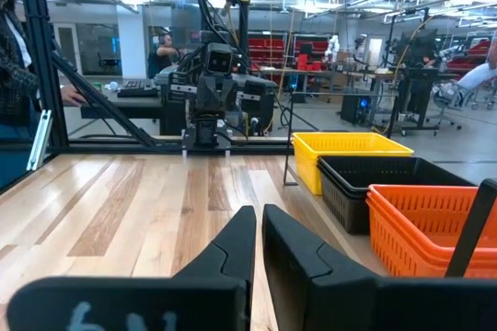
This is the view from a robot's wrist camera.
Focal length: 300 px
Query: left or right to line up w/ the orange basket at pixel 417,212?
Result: right
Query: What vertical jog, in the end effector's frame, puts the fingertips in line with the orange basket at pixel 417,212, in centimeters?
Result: 12.4 centimeters down
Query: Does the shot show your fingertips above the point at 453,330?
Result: yes
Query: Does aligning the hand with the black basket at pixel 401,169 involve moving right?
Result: yes
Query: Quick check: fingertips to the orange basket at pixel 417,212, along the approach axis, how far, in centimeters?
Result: around 22.2 centimeters
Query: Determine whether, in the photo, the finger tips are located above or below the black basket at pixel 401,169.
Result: below
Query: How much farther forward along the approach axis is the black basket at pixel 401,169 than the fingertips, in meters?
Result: around 0.329 meters
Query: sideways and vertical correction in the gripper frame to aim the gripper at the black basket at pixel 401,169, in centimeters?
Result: 25.3 centimeters right, 10.8 centimeters down
